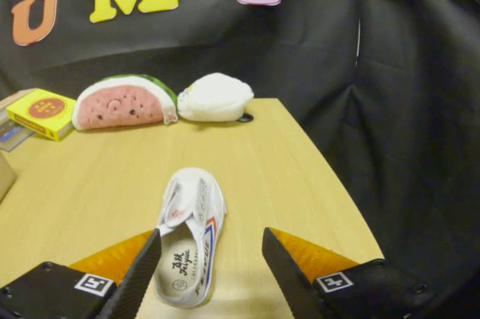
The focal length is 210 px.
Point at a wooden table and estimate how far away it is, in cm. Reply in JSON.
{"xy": [97, 182], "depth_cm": 34.3}
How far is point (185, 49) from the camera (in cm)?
70.2
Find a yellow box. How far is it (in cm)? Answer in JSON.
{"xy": [42, 112], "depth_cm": 48.7}
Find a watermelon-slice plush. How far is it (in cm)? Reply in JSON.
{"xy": [124, 103], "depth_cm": 49.3}
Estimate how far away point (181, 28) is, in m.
0.658
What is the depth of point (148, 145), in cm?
47.4
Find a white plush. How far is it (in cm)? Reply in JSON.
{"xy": [215, 96], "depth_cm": 49.1}
